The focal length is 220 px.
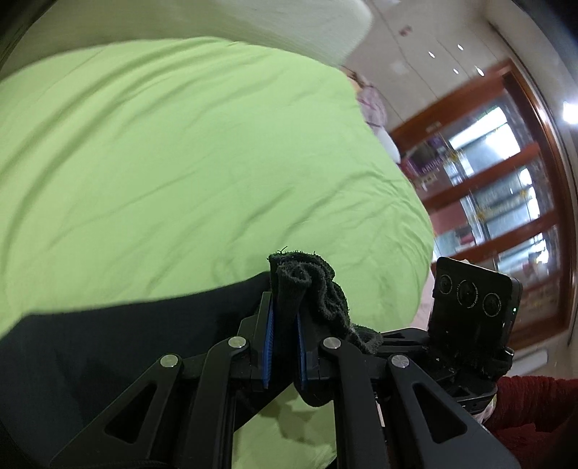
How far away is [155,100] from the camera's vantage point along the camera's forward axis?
21.2cm

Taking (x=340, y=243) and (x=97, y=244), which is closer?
(x=97, y=244)

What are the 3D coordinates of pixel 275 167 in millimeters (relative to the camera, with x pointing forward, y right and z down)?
(315, -13, -108)

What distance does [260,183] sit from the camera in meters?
0.29

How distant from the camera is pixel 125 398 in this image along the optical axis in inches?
1.71

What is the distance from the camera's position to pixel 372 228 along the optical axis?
1.337 ft

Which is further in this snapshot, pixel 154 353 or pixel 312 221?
pixel 312 221

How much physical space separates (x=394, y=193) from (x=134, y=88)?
2.057 ft

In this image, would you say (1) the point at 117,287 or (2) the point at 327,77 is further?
(2) the point at 327,77

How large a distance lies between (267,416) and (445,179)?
294.8 cm

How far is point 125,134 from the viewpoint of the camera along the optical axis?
0.597ft

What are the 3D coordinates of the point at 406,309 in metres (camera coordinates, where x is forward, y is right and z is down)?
(0.420, 0.265, 0.150)

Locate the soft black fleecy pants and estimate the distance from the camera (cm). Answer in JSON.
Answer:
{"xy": [108, 346], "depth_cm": 11.8}

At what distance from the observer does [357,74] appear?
4.044 ft

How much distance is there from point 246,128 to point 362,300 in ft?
1.05

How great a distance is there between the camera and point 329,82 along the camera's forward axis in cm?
55.1

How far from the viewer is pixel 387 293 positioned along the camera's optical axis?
38.2 cm
